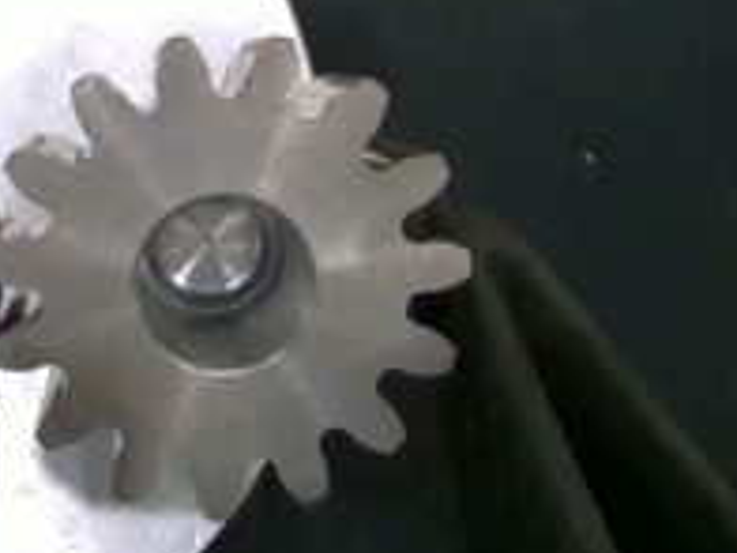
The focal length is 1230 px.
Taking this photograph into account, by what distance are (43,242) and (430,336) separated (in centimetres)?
3.3

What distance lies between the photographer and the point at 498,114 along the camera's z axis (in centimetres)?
16.3

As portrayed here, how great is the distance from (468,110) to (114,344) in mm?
75

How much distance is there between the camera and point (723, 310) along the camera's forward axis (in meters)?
0.170

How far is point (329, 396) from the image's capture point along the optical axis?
0.344 feet

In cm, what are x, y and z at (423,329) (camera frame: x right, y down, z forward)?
(0.4, 0.4, 10.6)

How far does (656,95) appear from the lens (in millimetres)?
165

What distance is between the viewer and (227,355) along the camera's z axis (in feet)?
0.348

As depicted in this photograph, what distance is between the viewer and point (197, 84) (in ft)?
0.330

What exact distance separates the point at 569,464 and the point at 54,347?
0.137ft

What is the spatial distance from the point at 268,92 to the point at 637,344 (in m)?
0.083

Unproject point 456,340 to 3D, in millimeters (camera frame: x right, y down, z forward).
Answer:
(7, 6, 110)

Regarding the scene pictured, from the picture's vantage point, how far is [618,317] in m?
0.169

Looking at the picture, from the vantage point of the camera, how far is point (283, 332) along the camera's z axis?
0.346ft

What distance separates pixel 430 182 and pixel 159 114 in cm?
2.3

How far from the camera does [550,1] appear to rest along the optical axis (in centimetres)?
16.2

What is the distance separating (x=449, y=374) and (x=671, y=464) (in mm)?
26

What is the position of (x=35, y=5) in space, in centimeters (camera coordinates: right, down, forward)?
(-4.1, -3.3, 14.6)

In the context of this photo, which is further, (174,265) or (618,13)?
(618,13)
